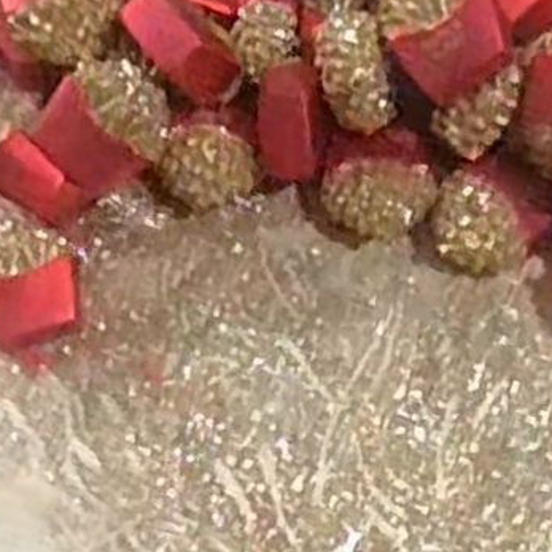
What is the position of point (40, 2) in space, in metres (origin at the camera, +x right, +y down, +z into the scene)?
(-0.151, -0.176, 0.741)

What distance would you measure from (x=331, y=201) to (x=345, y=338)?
0.301ft

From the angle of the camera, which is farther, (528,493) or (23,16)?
(23,16)

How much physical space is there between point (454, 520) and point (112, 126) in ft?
1.070

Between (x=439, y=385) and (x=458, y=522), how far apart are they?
0.090 metres

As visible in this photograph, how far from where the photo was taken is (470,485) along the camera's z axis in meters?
0.666

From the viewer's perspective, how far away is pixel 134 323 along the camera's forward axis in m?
0.722

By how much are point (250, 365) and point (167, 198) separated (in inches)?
5.04

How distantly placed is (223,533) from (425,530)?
123mm

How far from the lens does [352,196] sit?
2.357ft

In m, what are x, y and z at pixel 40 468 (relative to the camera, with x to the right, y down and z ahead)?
(-0.145, 0.119, 0.685)

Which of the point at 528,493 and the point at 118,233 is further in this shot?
the point at 118,233

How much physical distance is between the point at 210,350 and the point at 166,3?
0.223 meters

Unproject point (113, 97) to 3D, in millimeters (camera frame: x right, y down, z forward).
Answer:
(-101, -111, 710)

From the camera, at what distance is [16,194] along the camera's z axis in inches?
28.05

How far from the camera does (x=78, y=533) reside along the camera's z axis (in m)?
0.665

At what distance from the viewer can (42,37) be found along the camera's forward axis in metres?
0.740

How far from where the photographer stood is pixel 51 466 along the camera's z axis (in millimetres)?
685

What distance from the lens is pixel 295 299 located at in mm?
731

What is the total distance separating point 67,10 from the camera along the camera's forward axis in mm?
744
